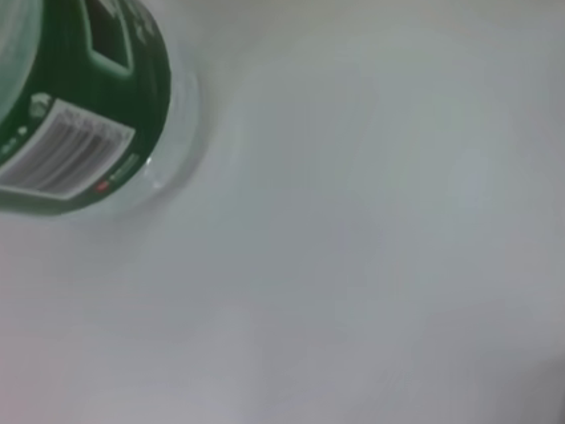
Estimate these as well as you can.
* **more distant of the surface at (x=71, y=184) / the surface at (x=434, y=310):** surface at (x=434, y=310)
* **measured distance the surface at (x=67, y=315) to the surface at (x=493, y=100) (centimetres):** 12.3
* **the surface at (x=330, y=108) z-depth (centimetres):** 20.5
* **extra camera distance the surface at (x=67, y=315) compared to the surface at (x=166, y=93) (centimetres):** 3.4
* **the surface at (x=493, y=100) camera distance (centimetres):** 19.5
